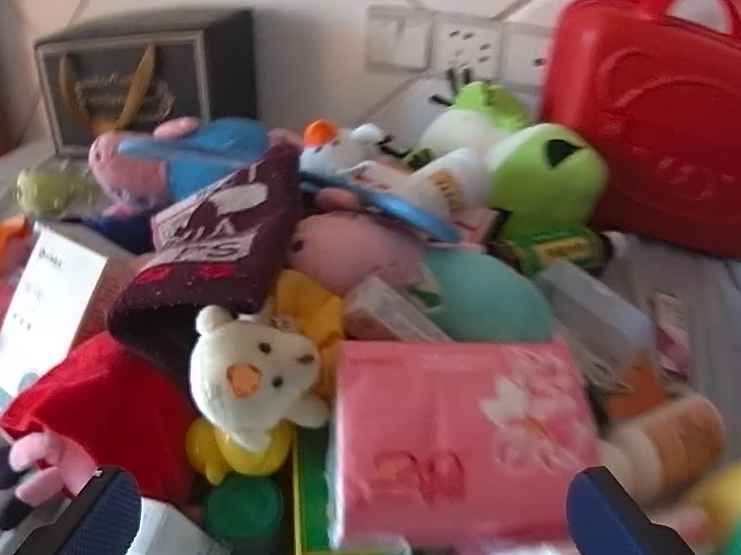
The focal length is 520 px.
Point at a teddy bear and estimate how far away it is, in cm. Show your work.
Location: (254, 372)
Edges: (190, 375), (313, 386)
Size in pixels = sqrt((313 - 190)^2 + (386 - 375)^2) = 123 px
Actual size ≈ 5.0 cm
Distance = focal length * actual size / size in pixels = 520 * 5.0 / 123 = 21.1 cm
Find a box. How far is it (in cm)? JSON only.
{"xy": [127, 72], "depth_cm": 48.3}
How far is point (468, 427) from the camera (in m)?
0.202
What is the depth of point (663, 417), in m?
0.272
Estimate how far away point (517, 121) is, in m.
0.449
